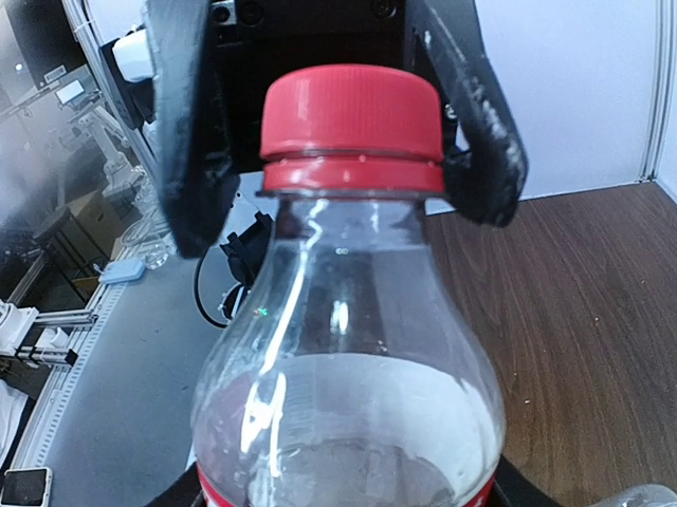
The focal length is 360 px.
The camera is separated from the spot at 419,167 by 6 centimeters.
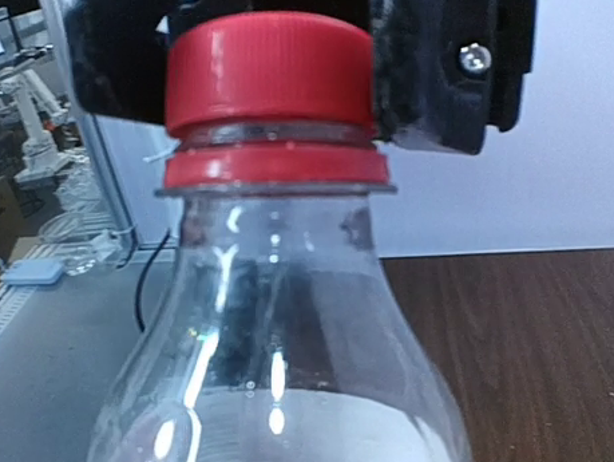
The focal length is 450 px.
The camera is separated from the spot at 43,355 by 57 centimeters.
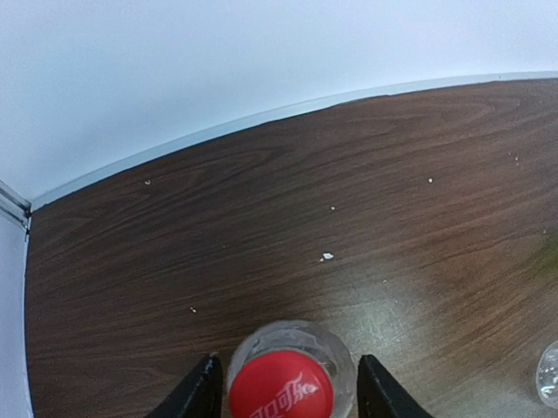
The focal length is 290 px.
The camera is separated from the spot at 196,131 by 34 centimeters.
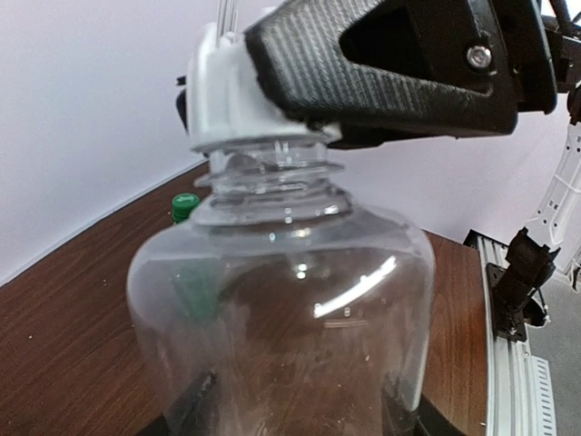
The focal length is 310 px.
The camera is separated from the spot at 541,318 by 43 centimeters.
